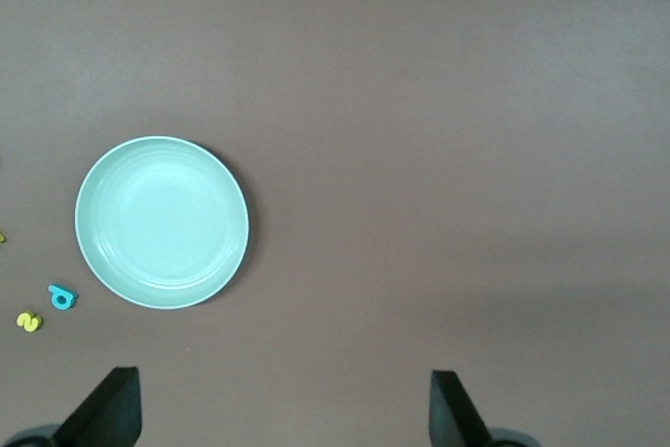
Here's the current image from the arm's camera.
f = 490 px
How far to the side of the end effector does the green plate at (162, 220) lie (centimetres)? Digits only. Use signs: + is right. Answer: -17.3
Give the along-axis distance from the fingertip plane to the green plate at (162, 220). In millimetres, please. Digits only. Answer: 414
